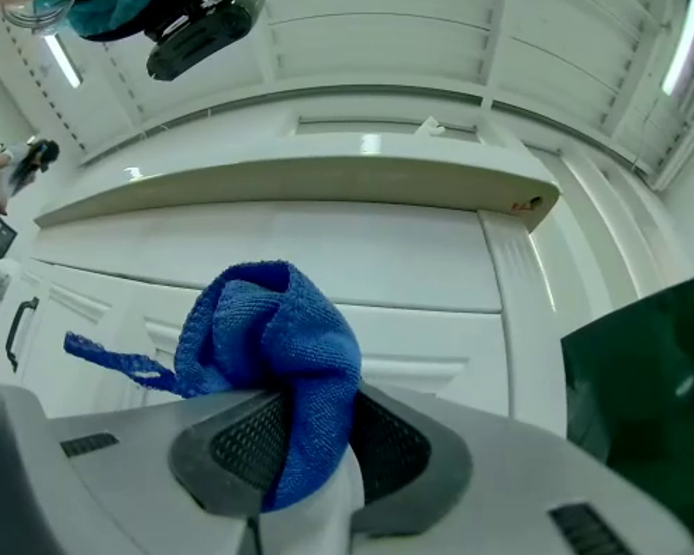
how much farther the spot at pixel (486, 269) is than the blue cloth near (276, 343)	2.7 inches
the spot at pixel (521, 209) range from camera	6.6 inches
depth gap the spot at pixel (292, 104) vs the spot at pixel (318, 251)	55.1 inches
